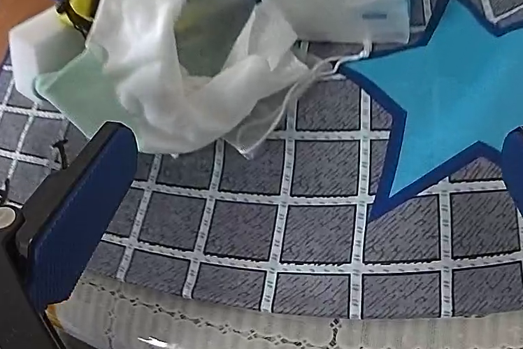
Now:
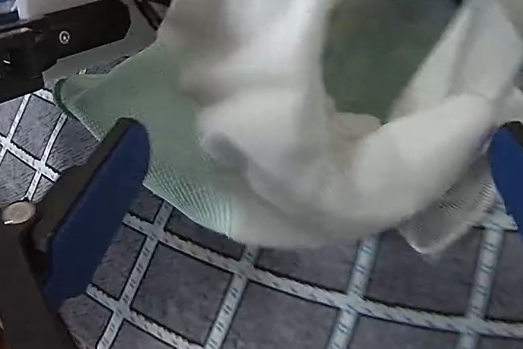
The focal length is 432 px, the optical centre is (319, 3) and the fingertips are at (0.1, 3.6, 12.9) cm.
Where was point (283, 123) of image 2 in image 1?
[157, 83]
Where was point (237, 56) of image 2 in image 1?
[131, 52]
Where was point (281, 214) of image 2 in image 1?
[163, 134]
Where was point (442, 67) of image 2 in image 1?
[242, 47]
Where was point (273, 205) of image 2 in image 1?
[159, 129]
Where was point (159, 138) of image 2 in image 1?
[96, 103]
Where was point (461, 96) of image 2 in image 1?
[249, 58]
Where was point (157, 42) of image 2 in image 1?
[86, 50]
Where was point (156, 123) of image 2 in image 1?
[93, 95]
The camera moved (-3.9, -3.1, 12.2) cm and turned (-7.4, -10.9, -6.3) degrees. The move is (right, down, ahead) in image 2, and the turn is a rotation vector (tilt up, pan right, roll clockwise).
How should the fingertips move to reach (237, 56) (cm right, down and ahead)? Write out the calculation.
Match in image 1: (131, 52)
Lens distortion: noticeable, but triangulation still works here
With the camera's turn undone = (131, 52) rotated by (7.4, 10.9, 6.3) degrees = (222, -21)
Disparity in y = -21 − 56 = -77 px
Pixels from centre = -21 − 3 = -24 px
Depth = (focal length × move down − pixels from centre × move ahead) / disparity = (432 × (-3.1) − (-24) × 12.2) / (-77) = (-1339.2 − (-292.8)) / (-77) = -1046.4 / (-77) = 13.6 cm
Right of the camera = (x − centre x) × depth / focal length = (237 − 319) × 13.6 / 432 = -2.6 cm
Down from the camera = (y − centre y) × depth / focal length = (56 − 3) × 13.6 / 432 = 1.7 cm
From the fingertips = (right, down, depth) − fingertips = (-2.6, 1.7, 13.6) − (0.1, 3.6, 12.9) = (-2.7, -1.9, 0.7) cm
Would closing now pinch that exact spot? maybe
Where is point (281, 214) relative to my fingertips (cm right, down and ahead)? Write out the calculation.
Match in image 1: (163, 134)
Lens distortion: noticeable, but triangulation still works here
With the camera's turn undone = (163, 134) rotated by (7.4, 10.9, 6.3) degrees = (244, 58)
Disparity in y = 58 − 214 = -156 px
Pixels from centre = 58 − 3 = 55 px
Depth = (focal length × move down − pixels from centre × move ahead) / disparity = (432 × (-3.1) − 55 × 12.2) / (-156) = (-1339.2 − 671) / (-156) = -2010.2 / (-156) = 12.9 cm
Right of the camera ≈ -1.3 cm
Down from the camera ≈ 6.9 cm
From the fingertips = (right, down, depth) − fingertips = (-1.3, 6.9, 12.9) − (0.1, 3.6, 12.9) = (-1.4, 3.3, 0.0) cm
Would closing now pinch that exact spot? no
